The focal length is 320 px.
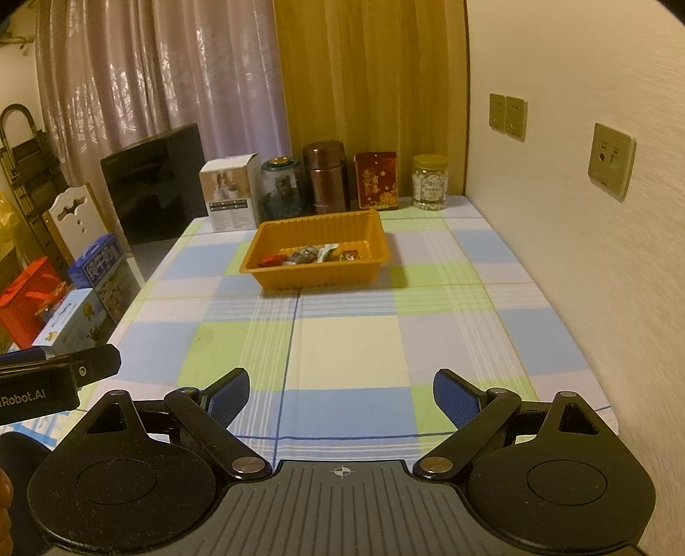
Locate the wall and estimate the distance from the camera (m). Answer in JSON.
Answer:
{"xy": [599, 257], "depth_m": 0.361}

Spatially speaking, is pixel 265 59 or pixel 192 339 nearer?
pixel 192 339

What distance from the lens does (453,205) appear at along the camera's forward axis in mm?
856

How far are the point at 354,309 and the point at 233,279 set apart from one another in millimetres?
278

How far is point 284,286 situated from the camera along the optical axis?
1.999ft

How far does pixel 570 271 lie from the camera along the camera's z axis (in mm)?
443

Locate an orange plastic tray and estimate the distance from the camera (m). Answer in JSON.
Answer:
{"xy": [376, 240], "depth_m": 0.634}

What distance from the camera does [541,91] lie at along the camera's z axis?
16.07 inches

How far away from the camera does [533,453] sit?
0.055 m

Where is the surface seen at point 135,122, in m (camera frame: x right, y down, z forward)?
(-1.207, -1.023, 1.389)

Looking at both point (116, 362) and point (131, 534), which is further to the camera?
point (116, 362)

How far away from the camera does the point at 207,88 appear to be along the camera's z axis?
1347 mm

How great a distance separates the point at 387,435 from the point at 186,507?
35.5cm

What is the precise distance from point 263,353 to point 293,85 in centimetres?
68.9

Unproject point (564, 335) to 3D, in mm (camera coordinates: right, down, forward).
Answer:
(375, 66, 442)

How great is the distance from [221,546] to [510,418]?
7.7 centimetres

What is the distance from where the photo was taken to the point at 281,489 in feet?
0.165

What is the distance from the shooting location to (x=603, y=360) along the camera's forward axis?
35.7 centimetres

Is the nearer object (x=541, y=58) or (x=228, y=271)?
(x=541, y=58)
